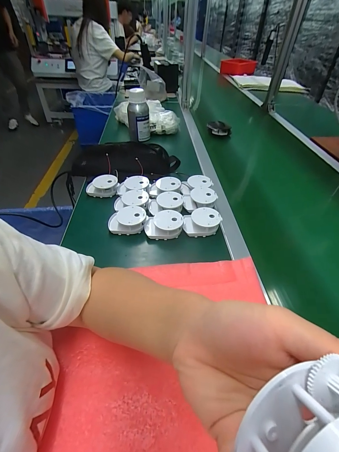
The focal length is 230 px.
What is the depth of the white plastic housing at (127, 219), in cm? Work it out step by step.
Edges: (108, 220), (146, 220)
Physical size ≈ 8.5 cm
Size in the image = 146 − 108 = 38 px
Depth = focal length × physical size / size in the image = 230 × 8.5 / 38 = 51.4 cm
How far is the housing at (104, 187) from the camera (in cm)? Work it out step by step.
Edges: (86, 187), (117, 187)
Physical size ≈ 8.5 cm
Size in the image = 117 − 86 = 31 px
Depth = focal length × physical size / size in the image = 230 × 8.5 / 31 = 63.1 cm
